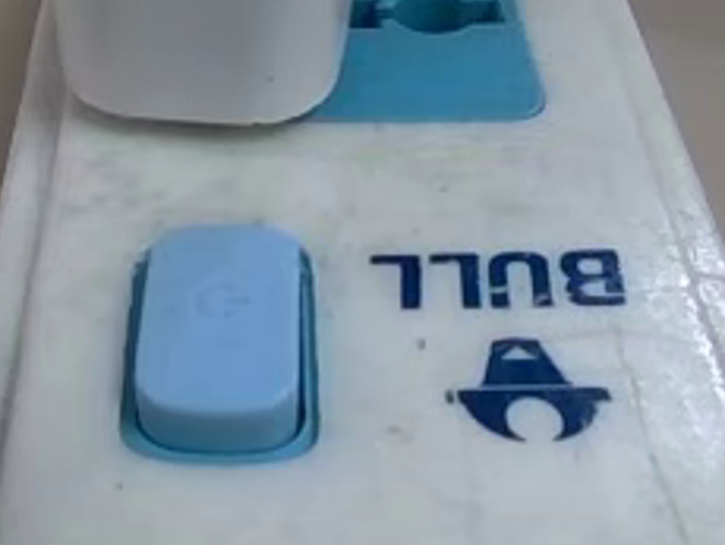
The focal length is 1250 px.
Should someone behind the camera, looking the same way, grab the switch with their left or right hand to avoid reaching across their body?
left
From the camera's view, which side of the switch should you push, left or right, to slide it toward the power strip?
left
